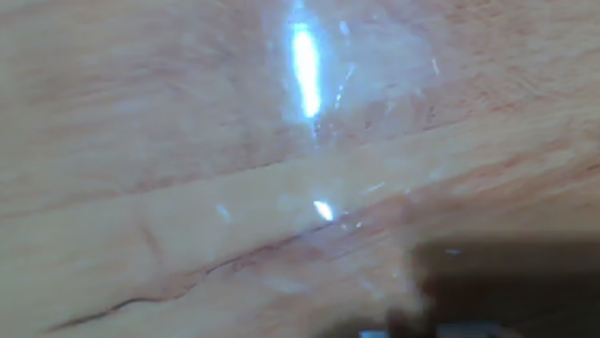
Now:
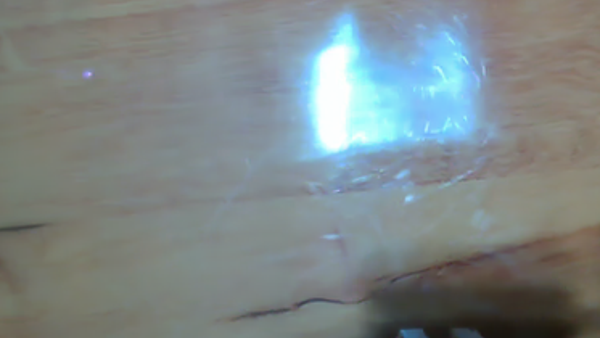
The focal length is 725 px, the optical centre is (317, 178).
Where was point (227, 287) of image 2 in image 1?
[45, 297]
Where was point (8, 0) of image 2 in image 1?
out of view
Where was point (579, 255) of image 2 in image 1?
[385, 227]
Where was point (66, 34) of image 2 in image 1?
out of view
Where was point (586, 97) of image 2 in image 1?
[375, 70]
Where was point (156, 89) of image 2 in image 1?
out of view
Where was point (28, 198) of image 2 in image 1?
out of view
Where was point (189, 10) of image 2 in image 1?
out of view
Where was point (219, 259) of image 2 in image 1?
[34, 270]
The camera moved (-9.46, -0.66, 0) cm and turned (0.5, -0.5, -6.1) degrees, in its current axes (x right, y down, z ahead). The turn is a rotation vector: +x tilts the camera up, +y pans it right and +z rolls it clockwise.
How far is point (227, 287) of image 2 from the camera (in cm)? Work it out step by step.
Same point in image 1: (45, 297)
Lens distortion: small
Without the rotation = (45, 297) rotated by (-0.5, 0.5, 6.1) degrees = (40, 274)
Disparity in x = 40 − 227 = -187 px
Pixels from centre = 40 − 317 = -277 px
Depth = (focal length × move right − pixels from centre × move ahead) ÷ disparity = (725 × (-9.46) − (-277) × 0) ÷ (-187) = (-6858.5 − 0) ÷ (-187) = -6858.5 ÷ (-187) = 36.7 cm
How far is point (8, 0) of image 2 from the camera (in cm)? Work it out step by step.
Same point in image 1: out of view, so can't triangulate
Depth by eye ≈ 37.8 cm
